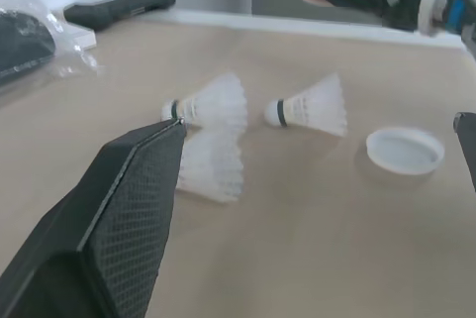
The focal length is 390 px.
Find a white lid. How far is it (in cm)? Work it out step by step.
Location: (409, 152)
Opposite edges: (367, 151), (443, 151)
Size in pixels = 443 - 367 = 76 px
Physical size ≈ 6.9 cm
Distance = focal length * physical size / size in pixels = 390 * 6.9 / 76 = 35.4 cm
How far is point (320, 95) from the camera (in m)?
0.372
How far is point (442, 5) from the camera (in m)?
0.341
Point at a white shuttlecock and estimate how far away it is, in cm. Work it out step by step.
Location: (317, 108)
Opposite edges: (265, 117), (343, 104)
Size in pixels = sqrt((343 - 265)^2 + (117 - 104)^2) = 79 px
Physical size ≈ 7.8 cm
Distance = focal length * physical size / size in pixels = 390 * 7.8 / 79 = 38.5 cm
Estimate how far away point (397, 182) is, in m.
0.314
